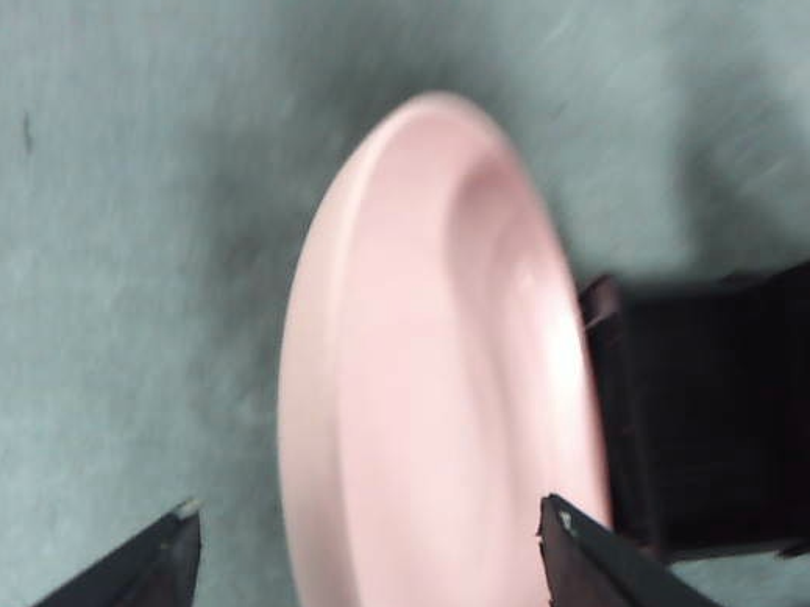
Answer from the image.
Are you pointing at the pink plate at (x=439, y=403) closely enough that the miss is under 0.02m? no
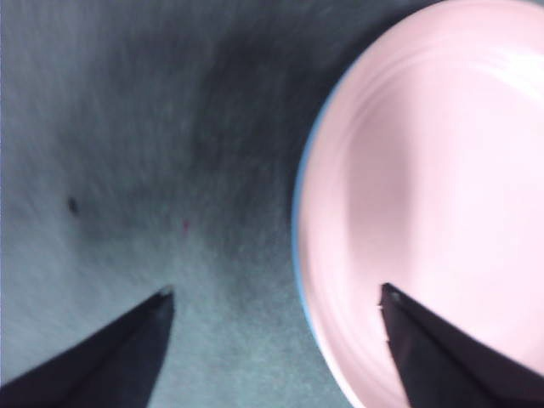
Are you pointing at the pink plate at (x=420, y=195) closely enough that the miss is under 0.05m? no
